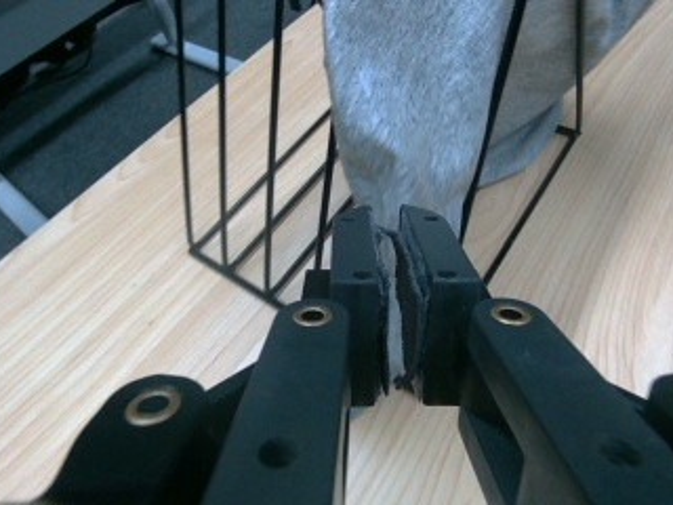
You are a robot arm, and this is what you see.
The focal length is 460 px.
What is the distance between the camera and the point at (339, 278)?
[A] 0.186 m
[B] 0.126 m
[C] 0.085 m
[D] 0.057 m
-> [C] 0.085 m
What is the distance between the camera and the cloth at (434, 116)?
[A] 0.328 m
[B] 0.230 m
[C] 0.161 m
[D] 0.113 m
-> [C] 0.161 m
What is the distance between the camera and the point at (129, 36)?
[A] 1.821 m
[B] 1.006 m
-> [A] 1.821 m
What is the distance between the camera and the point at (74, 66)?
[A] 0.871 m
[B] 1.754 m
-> [B] 1.754 m
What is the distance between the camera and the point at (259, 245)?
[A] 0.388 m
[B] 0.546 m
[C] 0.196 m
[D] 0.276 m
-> [D] 0.276 m
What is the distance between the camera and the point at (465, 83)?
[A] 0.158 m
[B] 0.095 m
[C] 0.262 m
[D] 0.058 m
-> [A] 0.158 m
